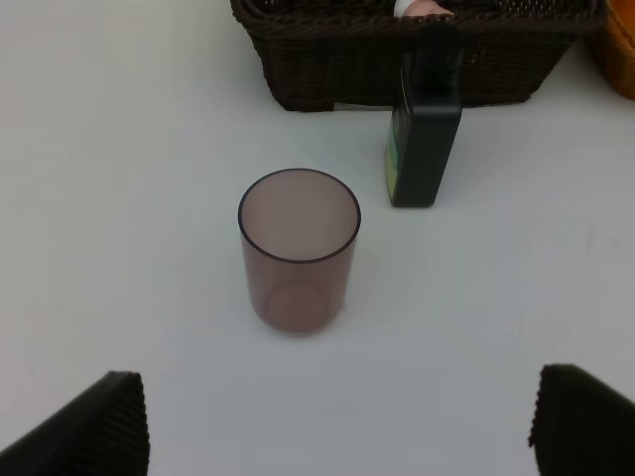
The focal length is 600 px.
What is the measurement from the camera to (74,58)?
1.899 feet

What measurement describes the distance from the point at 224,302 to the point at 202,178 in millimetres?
121

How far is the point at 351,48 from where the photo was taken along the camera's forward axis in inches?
18.46

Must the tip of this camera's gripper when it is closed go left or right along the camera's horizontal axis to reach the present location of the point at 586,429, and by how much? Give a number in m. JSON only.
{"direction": "right", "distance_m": 0.041}

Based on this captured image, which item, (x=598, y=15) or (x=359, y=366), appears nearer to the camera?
(x=359, y=366)

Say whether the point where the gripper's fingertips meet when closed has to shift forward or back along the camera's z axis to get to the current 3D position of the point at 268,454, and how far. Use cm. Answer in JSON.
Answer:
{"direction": "forward", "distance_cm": 23.0}

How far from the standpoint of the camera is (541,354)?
404mm

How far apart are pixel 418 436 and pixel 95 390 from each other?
11.40 inches

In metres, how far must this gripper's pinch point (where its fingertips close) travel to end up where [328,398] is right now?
0.262

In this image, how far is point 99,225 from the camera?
0.454 meters

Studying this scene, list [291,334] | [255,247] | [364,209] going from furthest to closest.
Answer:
[364,209] > [291,334] > [255,247]

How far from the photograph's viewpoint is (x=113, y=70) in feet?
1.869

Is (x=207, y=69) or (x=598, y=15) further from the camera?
(x=207, y=69)

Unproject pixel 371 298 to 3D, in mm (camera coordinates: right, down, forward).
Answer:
(34, 41, 425)

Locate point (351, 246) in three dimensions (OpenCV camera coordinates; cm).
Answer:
(1.6, 0.3, 34.2)

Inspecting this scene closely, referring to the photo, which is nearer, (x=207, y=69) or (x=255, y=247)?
(x=255, y=247)

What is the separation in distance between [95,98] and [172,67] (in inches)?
3.07

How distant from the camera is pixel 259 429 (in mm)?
363

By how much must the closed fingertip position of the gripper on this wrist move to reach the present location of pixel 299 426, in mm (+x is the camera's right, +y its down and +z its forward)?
(-18, 83, 241)

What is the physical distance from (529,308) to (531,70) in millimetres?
211

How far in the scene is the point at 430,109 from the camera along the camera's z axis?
38.8 cm

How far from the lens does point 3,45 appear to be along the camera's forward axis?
1.922ft

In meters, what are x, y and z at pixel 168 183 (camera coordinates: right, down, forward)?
(-0.124, -0.045, 0.484)

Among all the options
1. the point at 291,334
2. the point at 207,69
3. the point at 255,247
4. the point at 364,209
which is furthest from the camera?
the point at 207,69

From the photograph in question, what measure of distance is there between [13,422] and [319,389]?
18.3cm

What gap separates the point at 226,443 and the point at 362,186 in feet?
0.755

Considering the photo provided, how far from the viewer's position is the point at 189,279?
42.8 centimetres
